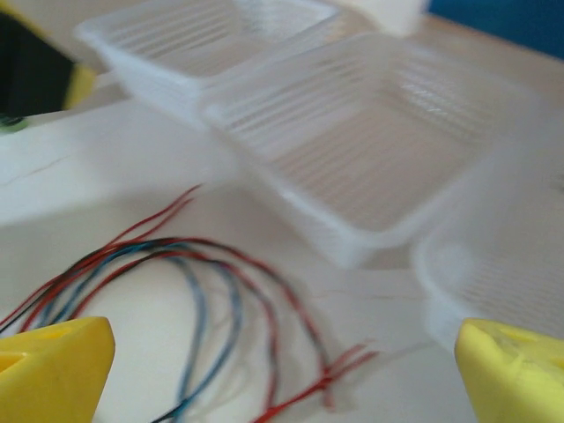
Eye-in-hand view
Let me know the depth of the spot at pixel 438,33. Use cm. 51.4
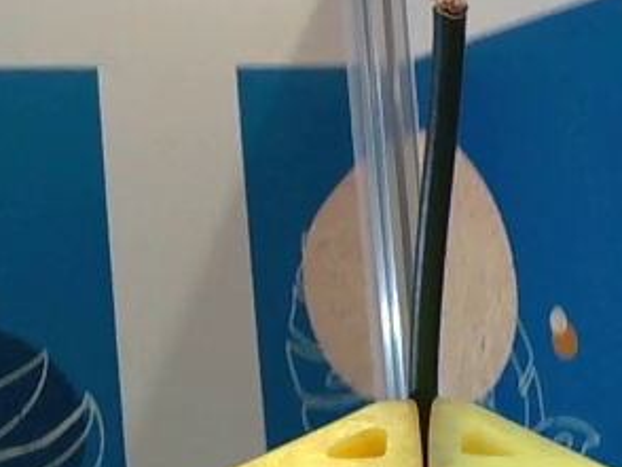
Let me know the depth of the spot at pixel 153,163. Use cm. 65.4
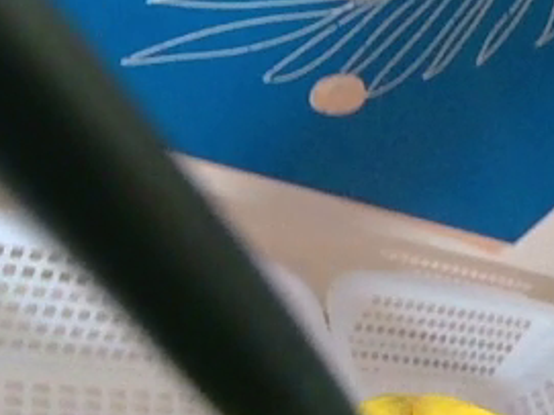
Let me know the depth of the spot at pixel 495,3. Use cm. 45.2
